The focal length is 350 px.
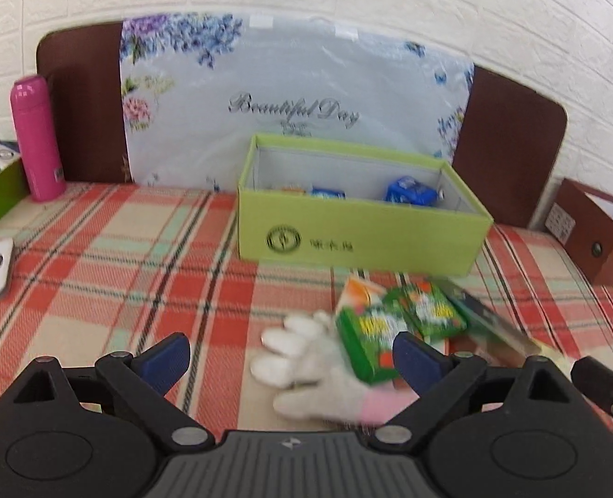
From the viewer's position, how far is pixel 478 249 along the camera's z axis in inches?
14.63

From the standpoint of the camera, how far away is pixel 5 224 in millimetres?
354

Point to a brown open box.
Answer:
(611,239)

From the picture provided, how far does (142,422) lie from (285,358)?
0.753 ft

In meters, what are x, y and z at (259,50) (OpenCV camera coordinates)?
(-0.057, -0.252, 0.382)

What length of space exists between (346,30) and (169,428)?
451 mm

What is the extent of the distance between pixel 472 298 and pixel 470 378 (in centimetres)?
27.9

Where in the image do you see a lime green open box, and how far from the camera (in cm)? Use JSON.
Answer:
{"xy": [359, 235], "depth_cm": 35.4}

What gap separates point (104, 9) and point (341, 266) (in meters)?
0.486

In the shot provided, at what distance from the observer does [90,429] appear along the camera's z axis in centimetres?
5.3

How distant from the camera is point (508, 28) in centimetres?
37.1

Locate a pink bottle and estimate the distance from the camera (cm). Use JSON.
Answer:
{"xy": [37, 139], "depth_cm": 36.6}

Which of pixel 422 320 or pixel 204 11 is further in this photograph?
pixel 204 11

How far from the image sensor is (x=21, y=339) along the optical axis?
0.233 metres

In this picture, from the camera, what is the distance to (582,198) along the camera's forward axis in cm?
45.5

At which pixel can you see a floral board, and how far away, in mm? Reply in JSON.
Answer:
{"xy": [295, 100], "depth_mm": 424}

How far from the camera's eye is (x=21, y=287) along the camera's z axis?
0.279m

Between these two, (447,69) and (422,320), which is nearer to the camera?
(422,320)

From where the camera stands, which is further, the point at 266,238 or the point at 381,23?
the point at 381,23

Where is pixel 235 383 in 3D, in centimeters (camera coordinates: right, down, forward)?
(-5.7, 10.8, 25.9)

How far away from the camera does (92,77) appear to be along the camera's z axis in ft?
1.247
